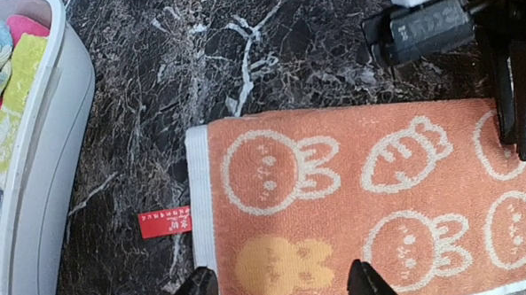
Shifting the gripper to the camera's right: is that moving closer to the red tag @ <174, 221>? Return JSON. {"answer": "no"}
The red tag @ <174, 221> would vanish from the frame earliest under a pan in which direction, left or right? Return JSON. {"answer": "right"}
